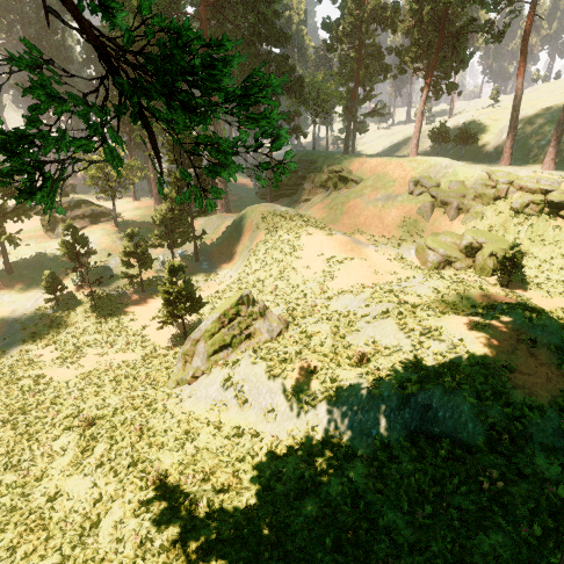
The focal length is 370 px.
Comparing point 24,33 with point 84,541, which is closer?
point 84,541

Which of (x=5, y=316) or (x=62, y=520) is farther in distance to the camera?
(x=5, y=316)

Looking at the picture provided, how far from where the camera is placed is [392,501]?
1068cm

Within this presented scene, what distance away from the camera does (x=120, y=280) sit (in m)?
37.3

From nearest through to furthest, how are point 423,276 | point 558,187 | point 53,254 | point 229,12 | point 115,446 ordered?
point 115,446 → point 423,276 → point 558,187 → point 53,254 → point 229,12

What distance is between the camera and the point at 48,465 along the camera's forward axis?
626 inches

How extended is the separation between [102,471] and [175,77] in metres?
14.8

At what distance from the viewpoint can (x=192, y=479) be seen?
13.1m

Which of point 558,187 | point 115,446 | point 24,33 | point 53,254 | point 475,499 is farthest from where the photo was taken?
point 24,33

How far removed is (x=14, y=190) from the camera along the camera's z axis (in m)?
36.2

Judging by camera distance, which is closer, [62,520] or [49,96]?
[49,96]

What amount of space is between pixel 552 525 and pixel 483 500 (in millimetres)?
1472

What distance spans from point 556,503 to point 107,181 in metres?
48.3

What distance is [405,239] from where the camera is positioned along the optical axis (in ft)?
117

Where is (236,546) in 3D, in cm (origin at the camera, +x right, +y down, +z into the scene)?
(-120, 702, 1045)

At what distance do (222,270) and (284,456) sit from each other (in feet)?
91.8

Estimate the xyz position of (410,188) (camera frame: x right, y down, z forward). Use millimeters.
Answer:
(13388, -9806, 37667)

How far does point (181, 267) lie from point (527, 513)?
21.8 metres

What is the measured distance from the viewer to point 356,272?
29.4 meters

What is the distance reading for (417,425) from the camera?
1243cm

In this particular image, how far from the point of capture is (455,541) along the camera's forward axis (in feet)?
30.2

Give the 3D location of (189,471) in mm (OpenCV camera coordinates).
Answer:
(-3195, 6577, 13533)

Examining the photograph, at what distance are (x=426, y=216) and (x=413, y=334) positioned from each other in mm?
23330
